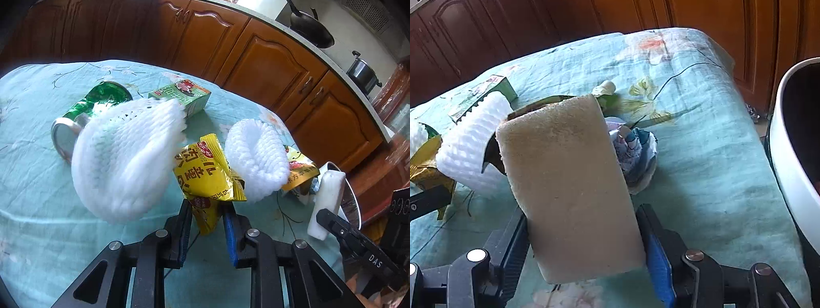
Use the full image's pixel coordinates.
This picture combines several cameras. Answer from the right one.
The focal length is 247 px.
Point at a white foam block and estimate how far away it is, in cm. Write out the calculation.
Pixel: (570, 186)
Edges: (522, 211), (623, 176)
Span in the image = √((623 − 522)² + (211 − 176)²) = 107 px
Physical span ≈ 4.3 cm
Distance = focal length × physical span / span in the image = 247 × 4.3 / 107 = 9.9 cm
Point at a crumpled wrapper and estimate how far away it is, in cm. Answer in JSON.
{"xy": [636, 156], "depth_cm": 14.8}
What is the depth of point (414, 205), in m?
0.151
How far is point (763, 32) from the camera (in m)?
0.463
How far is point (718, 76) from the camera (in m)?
0.202
